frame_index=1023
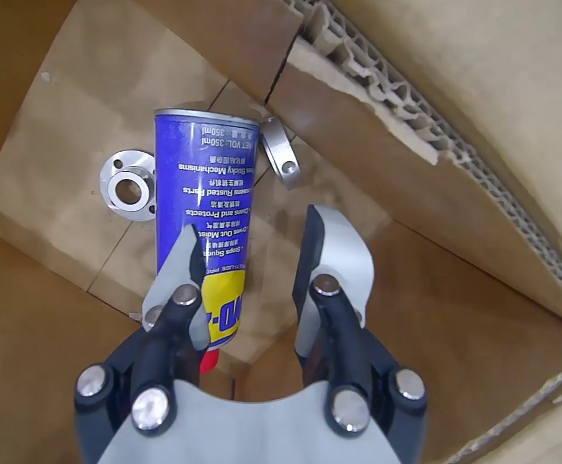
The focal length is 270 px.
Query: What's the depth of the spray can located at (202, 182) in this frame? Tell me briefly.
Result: Close to 148 mm.
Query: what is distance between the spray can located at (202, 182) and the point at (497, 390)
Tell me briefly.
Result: About 167 mm apart.
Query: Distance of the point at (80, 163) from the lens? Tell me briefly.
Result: 194 mm or so.
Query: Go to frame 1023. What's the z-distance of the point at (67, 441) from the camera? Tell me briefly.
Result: Approximately 154 mm.
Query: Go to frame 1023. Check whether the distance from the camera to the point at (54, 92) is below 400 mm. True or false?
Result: True.
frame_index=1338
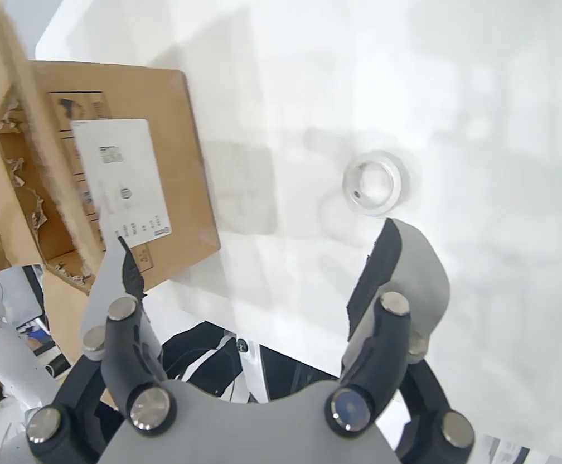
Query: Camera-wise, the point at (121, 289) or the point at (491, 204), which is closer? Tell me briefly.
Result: The point at (121, 289) is closer.
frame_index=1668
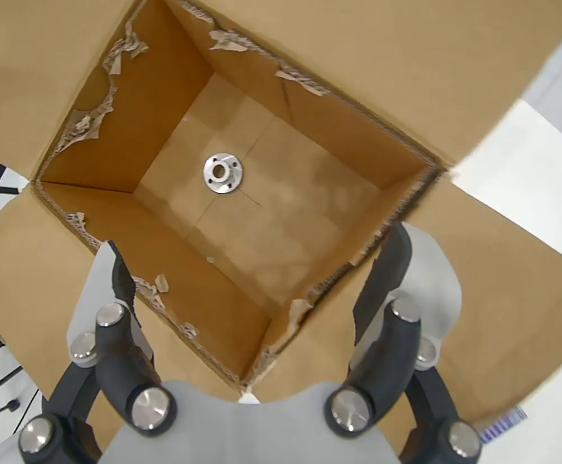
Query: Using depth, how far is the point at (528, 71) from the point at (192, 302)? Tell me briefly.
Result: I get 323 mm.
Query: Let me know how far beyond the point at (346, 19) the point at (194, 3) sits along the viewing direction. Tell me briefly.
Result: Around 32 mm deeper.
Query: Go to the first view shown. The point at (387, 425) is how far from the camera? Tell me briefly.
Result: Around 68 mm.
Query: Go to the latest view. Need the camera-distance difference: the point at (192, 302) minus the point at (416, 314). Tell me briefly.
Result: It's 204 mm farther away.
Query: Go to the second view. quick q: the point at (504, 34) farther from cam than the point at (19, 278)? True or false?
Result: False.
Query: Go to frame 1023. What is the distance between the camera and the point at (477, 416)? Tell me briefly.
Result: It's about 120 mm away.
